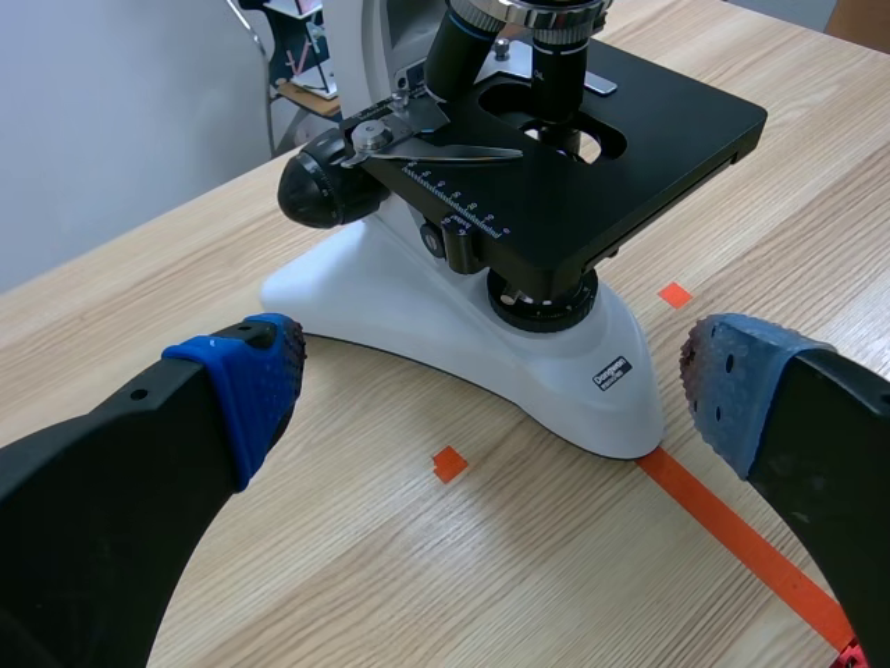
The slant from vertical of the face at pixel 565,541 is 90°.
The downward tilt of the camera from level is 52°.
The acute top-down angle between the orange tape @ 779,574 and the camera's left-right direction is 53°.
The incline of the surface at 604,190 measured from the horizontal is 2°.
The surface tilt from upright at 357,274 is 69°.
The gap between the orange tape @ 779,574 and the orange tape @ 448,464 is 10.7 centimetres.
